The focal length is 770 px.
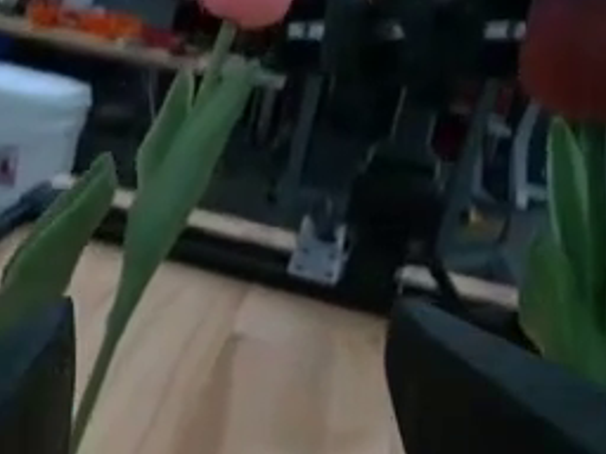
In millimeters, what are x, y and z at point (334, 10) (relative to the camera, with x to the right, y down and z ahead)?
(21, -153, 549)

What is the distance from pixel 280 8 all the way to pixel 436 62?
0.311 metres

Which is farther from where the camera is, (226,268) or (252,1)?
(226,268)

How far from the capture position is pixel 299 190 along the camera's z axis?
120.67 inches

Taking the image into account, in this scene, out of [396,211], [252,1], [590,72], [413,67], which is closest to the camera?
[590,72]

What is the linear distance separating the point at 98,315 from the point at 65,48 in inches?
93.50

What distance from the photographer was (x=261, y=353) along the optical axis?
0.651 meters

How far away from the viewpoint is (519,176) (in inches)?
121.63

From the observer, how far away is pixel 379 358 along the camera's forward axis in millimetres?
697

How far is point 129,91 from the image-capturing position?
3.075m

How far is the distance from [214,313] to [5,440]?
62.9 cm

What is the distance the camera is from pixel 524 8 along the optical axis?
0.533 metres

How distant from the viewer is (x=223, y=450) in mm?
509

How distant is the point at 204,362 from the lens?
60.9 cm

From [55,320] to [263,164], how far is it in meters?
3.477

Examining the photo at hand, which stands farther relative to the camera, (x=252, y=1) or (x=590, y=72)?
(x=252, y=1)

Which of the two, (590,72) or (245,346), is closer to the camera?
(590,72)

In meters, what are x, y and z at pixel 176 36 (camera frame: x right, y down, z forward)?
(-0.515, -0.770, 3.038)

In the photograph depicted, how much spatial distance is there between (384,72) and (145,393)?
286mm

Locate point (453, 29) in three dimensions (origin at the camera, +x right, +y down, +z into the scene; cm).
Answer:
(9.7, -13.2, 52.9)

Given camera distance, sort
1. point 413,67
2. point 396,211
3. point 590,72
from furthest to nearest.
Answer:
point 396,211, point 413,67, point 590,72

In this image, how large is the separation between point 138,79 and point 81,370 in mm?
2641

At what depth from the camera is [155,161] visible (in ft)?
0.779
